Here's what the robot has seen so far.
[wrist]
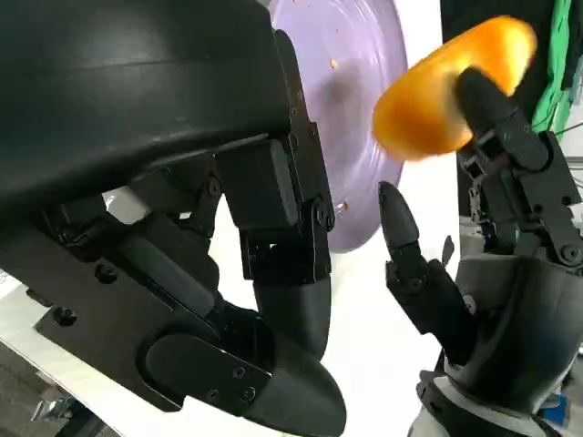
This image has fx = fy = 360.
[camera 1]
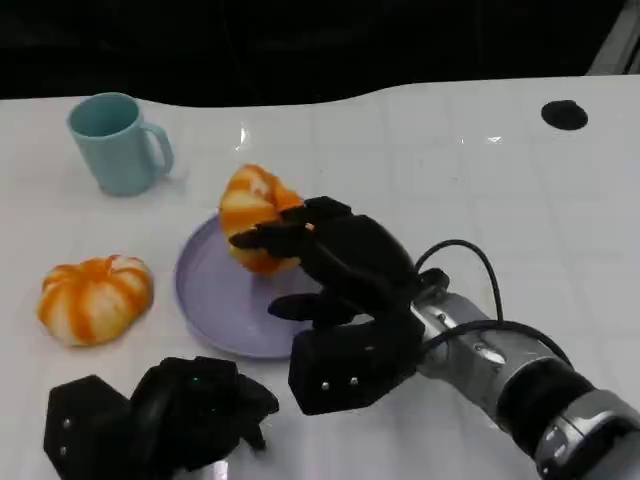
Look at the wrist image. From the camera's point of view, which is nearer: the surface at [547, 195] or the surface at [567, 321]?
surface at [567, 321]
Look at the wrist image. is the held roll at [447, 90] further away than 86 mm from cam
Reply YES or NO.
YES
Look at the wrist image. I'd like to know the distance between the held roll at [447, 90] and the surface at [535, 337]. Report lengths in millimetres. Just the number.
119
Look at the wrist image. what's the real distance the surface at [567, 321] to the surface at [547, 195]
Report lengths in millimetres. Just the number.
55
